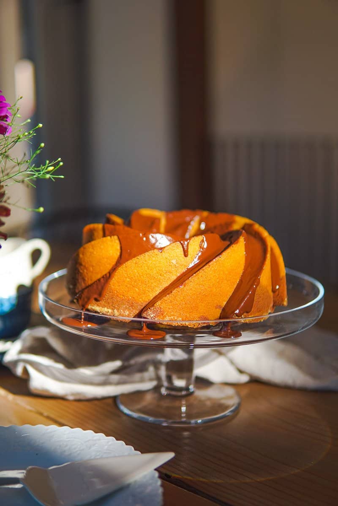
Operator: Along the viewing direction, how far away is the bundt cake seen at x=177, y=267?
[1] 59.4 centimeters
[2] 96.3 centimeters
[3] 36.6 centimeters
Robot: [2]
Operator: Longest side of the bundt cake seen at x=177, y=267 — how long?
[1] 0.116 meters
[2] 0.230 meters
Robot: [2]
